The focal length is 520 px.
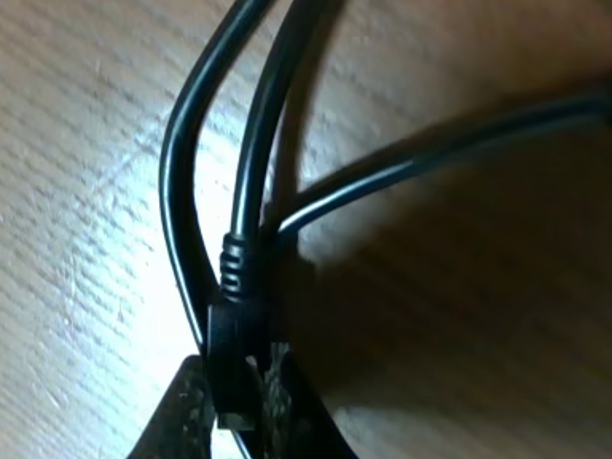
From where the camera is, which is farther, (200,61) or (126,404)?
(126,404)

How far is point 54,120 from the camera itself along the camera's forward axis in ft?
0.30

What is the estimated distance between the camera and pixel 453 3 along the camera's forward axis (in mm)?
72

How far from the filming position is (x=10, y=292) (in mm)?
107

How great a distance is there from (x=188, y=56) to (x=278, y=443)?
0.06 m

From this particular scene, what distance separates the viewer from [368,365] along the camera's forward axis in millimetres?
94

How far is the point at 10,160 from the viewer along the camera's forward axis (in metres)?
0.10

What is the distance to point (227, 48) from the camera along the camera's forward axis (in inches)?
3.09

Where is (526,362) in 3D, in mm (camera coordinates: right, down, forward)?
(34, 21, 87)

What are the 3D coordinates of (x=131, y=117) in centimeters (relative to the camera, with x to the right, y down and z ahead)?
(-3.1, -2.0, 8.7)

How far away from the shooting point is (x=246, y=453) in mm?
99

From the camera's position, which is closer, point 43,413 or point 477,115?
point 477,115

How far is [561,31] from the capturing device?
0.07 metres

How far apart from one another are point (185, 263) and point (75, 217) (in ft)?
0.09

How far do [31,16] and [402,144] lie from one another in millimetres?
67

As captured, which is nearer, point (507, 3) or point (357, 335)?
point (507, 3)

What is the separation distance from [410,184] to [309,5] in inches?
1.19

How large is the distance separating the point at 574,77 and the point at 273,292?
55mm

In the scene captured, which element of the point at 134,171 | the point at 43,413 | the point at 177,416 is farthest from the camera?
the point at 43,413

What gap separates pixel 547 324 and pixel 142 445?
0.06m

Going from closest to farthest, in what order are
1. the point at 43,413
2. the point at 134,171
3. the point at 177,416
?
the point at 177,416 → the point at 134,171 → the point at 43,413

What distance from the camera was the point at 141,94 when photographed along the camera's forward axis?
0.280ft

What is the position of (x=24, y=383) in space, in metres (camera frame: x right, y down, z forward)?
(-0.067, 0.037, 0.115)
